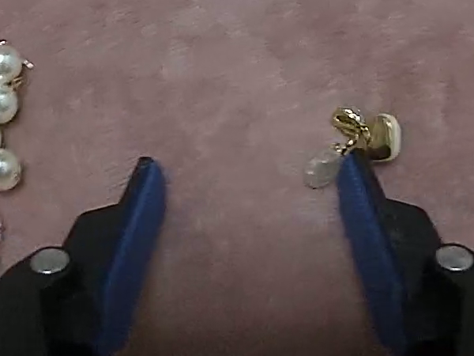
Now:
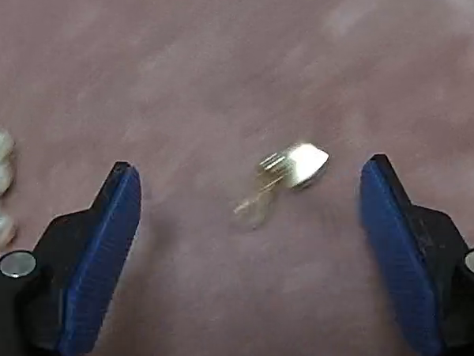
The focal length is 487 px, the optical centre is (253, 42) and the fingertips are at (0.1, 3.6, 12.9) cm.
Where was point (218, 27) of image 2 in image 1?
out of view
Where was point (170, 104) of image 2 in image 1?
[219, 42]
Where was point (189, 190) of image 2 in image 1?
[240, 145]
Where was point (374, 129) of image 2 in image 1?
[453, 106]
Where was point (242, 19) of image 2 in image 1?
out of view
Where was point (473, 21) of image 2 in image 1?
out of view
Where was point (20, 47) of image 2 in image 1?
out of view
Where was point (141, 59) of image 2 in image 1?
out of view
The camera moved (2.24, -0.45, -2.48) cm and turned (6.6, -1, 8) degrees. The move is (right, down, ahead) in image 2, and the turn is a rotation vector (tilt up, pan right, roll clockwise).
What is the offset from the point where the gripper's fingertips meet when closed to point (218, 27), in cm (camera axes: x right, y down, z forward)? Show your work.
In image 1: out of view, so can't triangulate
Depth ≈ 18.5 cm
Right of the camera = (x - centre x) × depth / focal length = (218 - 253) × 18.5 / 487 = -1.3 cm
Down from the camera = (y - centre y) × depth / focal length = (27 - 42) × 18.5 / 487 = -0.6 cm
From the fingertips = (right, down, depth) - fingertips = (-1.3, -0.6, 18.5) - (0.1, 3.6, 12.9) = (-1.4, -4.2, 5.6) cm
Between the fingers? no
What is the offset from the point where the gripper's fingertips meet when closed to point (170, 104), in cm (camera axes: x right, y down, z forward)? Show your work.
In image 1: (219, 42)
Lens distortion: small
Corrected for the turn = (219, 42) rotated by (-6.6, 1, -8) degrees = (232, 102)
Parallax in x = 232 - 170 = 62 px
Pixels from centre = 232 - 253 = -21 px
Depth = (focal length × move right - pixels from centre × move ahead) / parallax = (487 × 2.24 - (-21) × (-2.48)) / 62 = (1090.88 - 52.08) / 62 = 1038.8 / 62 = 16.8 cm
Right of the camera = (x - centre x) × depth / focal length = (170 - 253) × 16.8 / 487 = -2.9 cm
Down from the camera = (y - centre y) × depth / focal length = (104 - 42) × 16.8 / 487 = 2.1 cm
From the fingertips = (right, down, depth) - fingertips = (-2.9, 2.1, 16.8) - (0.1, 3.6, 12.9) = (-3.0, -1.5, 3.9) cm
Between the fingers? no
